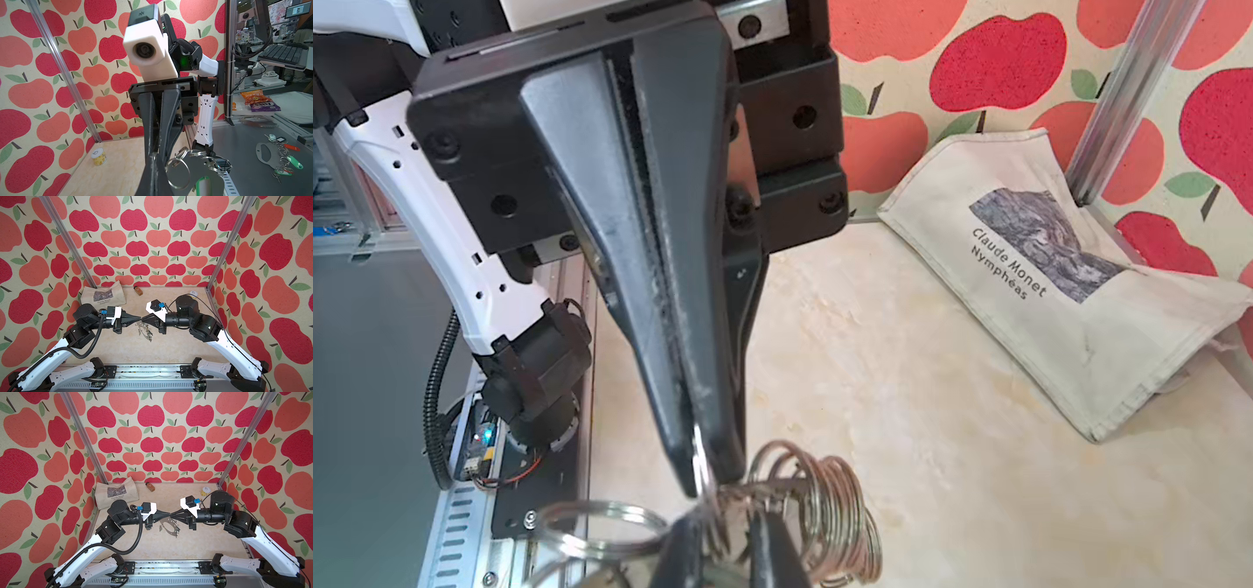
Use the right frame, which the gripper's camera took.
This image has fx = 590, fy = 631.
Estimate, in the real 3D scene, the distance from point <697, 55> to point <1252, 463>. 741 millimeters
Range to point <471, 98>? 116 millimeters
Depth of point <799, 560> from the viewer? 90 millimeters
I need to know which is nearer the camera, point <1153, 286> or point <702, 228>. point <702, 228>
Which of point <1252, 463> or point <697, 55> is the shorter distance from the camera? point <697, 55>
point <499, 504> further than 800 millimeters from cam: no
